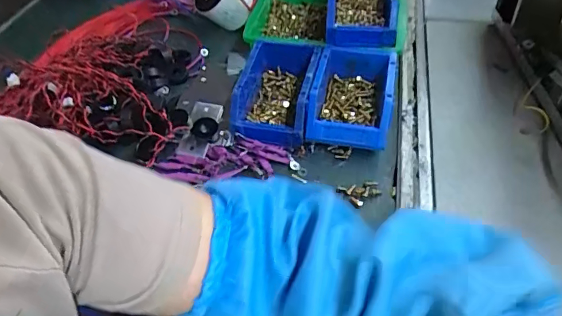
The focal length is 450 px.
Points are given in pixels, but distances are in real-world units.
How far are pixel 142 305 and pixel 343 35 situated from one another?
0.502m

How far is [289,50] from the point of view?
685 mm

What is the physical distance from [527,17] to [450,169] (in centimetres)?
29.0

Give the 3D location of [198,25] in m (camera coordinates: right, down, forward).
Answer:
(-0.153, -0.246, 0.833)

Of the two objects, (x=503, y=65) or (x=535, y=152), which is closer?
(x=535, y=152)

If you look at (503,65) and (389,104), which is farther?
(503,65)

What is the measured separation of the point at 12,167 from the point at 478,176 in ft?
2.324

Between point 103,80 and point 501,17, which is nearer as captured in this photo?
point 103,80

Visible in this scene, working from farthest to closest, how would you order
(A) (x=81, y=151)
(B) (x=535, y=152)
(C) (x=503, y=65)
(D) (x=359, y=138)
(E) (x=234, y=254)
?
(C) (x=503, y=65) → (B) (x=535, y=152) → (D) (x=359, y=138) → (E) (x=234, y=254) → (A) (x=81, y=151)

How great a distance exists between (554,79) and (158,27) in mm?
683

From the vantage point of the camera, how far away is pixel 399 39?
32.37 inches

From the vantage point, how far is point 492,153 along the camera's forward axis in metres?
0.731

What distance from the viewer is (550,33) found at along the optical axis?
0.797m

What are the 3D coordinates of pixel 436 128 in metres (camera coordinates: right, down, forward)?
(0.276, -0.053, 0.797)

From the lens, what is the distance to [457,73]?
29.65 inches

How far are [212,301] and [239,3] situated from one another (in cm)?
62.0

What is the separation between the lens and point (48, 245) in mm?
206

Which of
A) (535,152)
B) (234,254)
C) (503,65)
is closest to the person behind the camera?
(234,254)

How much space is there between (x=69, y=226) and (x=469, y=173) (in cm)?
68.4

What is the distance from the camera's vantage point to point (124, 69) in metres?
0.668

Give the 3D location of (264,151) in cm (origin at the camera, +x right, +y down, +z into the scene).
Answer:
(-2.3, -0.9, 60.5)

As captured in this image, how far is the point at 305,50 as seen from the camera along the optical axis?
67.3cm

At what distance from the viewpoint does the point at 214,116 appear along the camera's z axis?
63.1cm
